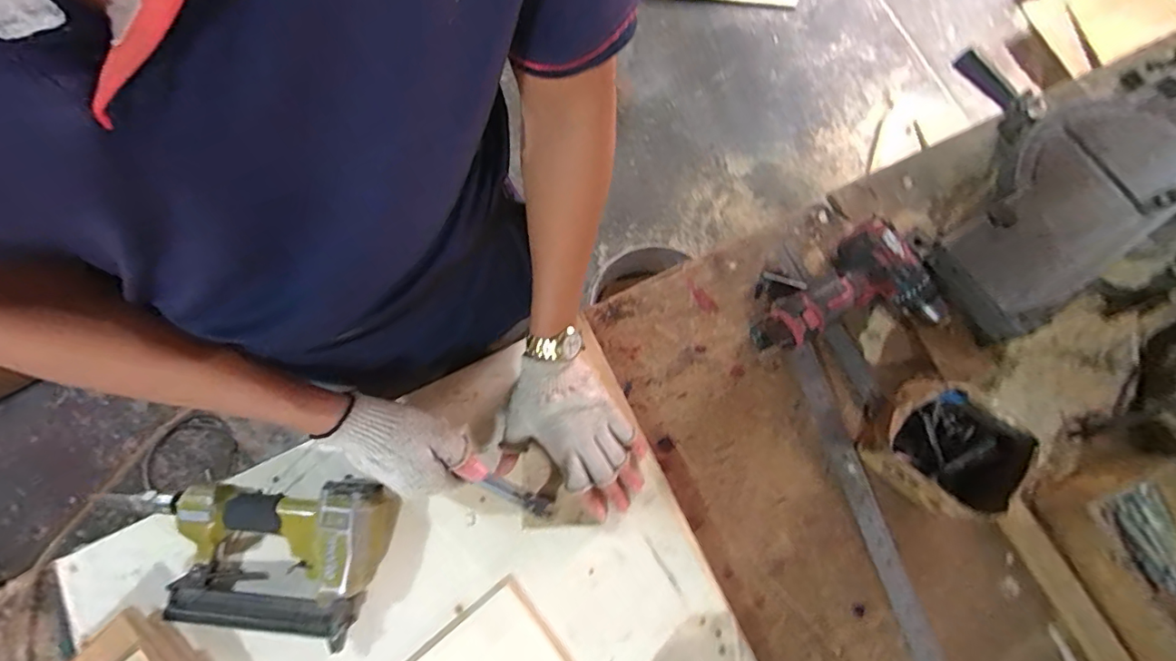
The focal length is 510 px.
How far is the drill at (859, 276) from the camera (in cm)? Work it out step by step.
Edge pixels: (750, 336), (944, 302)
True size ≈ 23.6 cm
Size in pixels = √((944 - 750)² + (336 - 302)²) = 197 px
Depth = focal length · true size / size in pixels = 510 · 23.6 / 197 = 61.1 cm
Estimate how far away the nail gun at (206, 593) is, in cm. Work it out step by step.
Edge pixels: (102, 502), (389, 491)
True size ≈ 29.8 cm
Size in pixels = √((389 - 102)² + (502 - 491)²) = 287 px
Depth = focal length · true size / size in pixels = 510 · 29.8 / 287 = 53.0 cm
